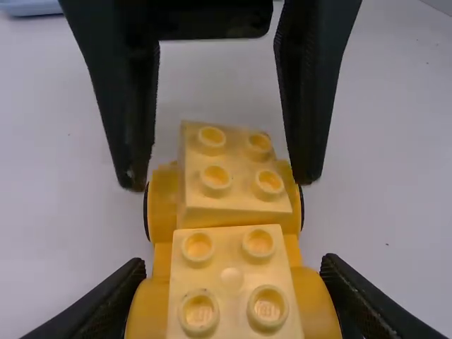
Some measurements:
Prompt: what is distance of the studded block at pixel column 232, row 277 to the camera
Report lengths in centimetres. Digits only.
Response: 7.0

